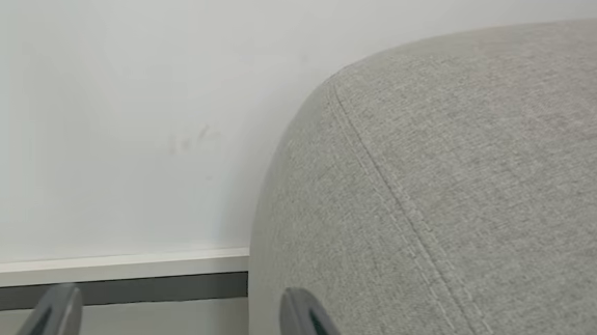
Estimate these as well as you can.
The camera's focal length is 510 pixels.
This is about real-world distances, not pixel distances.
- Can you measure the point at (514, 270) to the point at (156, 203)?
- 16.1 inches
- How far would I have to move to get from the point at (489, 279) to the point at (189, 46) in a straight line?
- 13.7 inches
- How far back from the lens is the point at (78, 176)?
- 18.9 inches
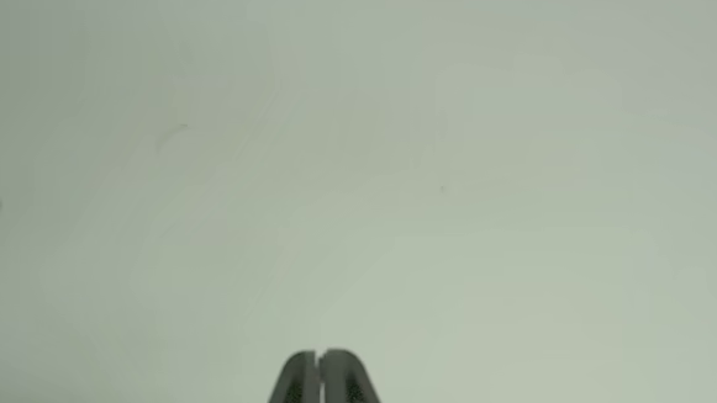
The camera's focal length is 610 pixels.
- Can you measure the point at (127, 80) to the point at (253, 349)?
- 11.8 inches
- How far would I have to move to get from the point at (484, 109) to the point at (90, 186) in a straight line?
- 14.4 inches
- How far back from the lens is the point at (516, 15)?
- 20.9 inches
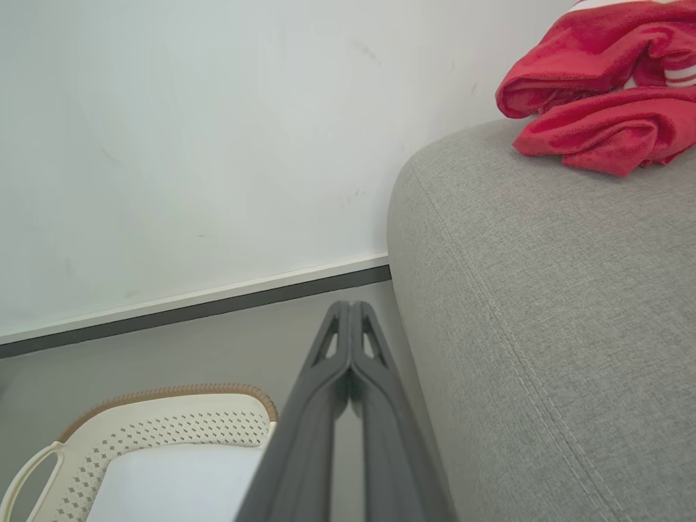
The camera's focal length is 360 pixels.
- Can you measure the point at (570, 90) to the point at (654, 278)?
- 7.5 inches
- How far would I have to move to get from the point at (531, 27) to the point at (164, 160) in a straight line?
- 23.8 inches
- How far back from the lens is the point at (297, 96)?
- 22.0 inches
